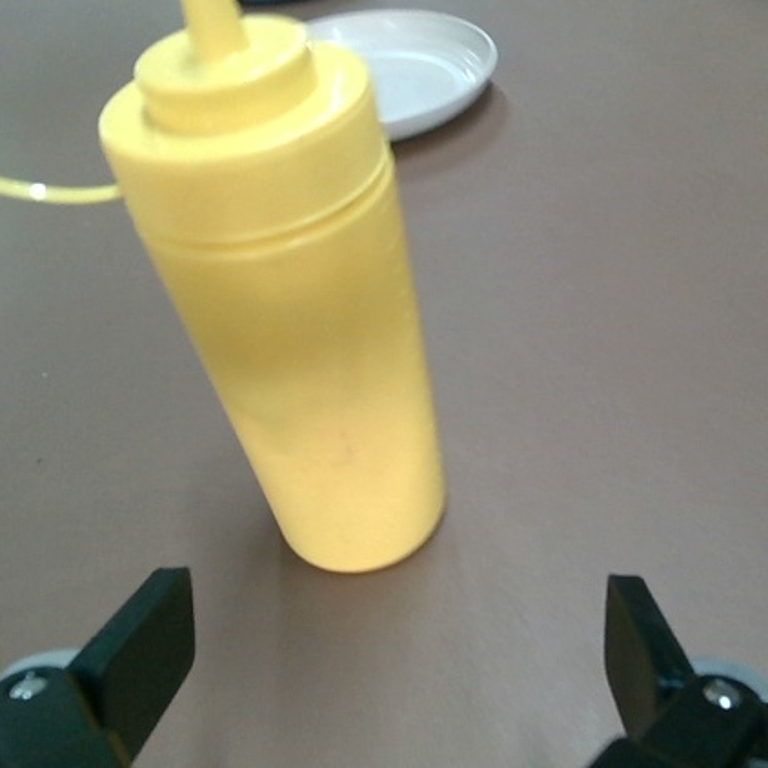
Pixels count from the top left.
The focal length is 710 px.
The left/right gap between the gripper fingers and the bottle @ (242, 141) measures 3.0 centimetres left.
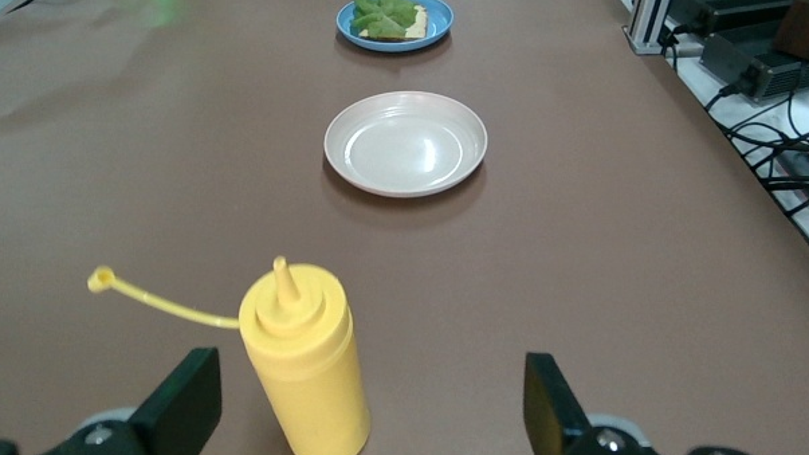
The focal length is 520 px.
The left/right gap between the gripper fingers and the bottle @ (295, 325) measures 4.9 centimetres left.
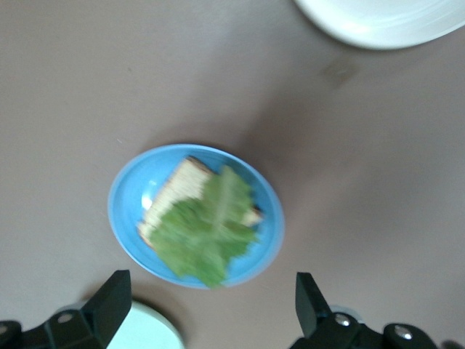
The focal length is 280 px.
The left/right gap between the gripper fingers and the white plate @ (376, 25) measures 12.9 centimetres right.
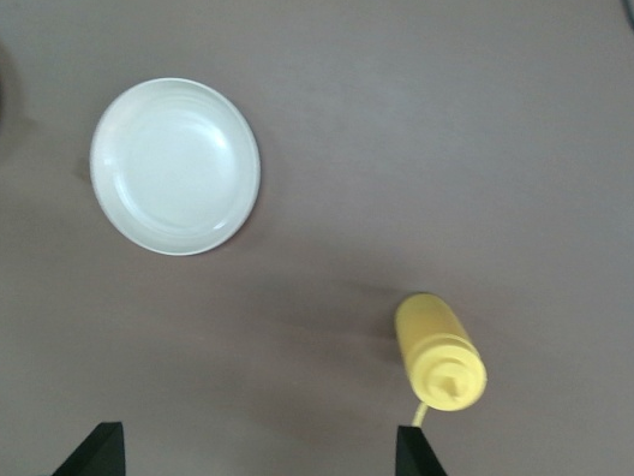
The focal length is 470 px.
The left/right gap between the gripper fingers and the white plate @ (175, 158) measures 12.5 centimetres left.
